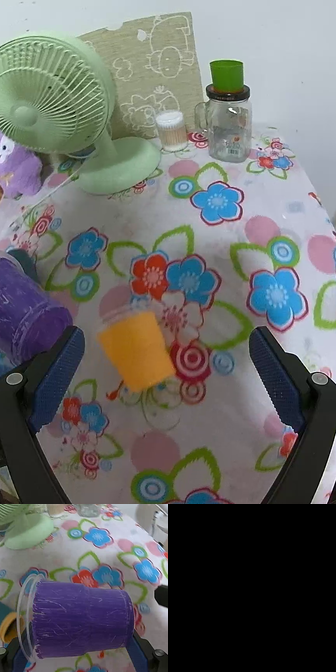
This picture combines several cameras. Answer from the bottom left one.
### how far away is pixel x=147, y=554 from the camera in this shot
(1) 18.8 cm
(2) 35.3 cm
(2)

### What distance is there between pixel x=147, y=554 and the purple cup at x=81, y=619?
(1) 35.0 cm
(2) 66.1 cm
(1)

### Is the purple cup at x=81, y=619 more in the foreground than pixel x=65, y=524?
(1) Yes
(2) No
(1)

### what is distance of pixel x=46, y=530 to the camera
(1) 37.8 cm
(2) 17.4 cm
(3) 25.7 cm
(1)

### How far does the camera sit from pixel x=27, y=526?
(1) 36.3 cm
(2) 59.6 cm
(1)

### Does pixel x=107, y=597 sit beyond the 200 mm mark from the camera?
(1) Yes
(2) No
(2)

